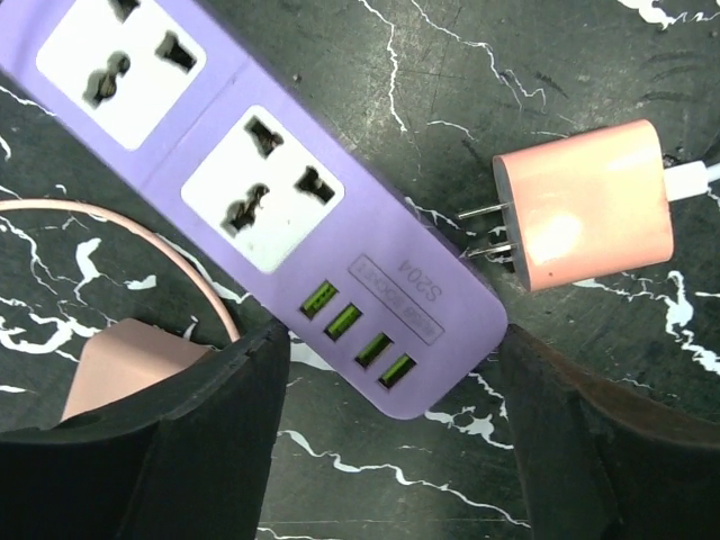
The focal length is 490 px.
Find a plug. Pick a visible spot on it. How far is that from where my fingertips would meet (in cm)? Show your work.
Where the fingertips would meet: pixel (392, 332), depth: about 14.9 cm
Plug: pixel (579, 185), depth: about 13.5 cm
Forward = object depth - fingertip depth = 13.5 - 14.9 = -1.4 cm
Right of the fingertips: about 5.2 cm
Down from the fingertips: about -4.3 cm
Distance = sqrt(forward^2 + right^2 + down^2) = sqrt((-1.4)^2 + 5.2^2 + (-4.3)^2) = 6.9 cm
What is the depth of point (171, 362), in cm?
15.4
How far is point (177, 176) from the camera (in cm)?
13.2
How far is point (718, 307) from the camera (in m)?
0.168
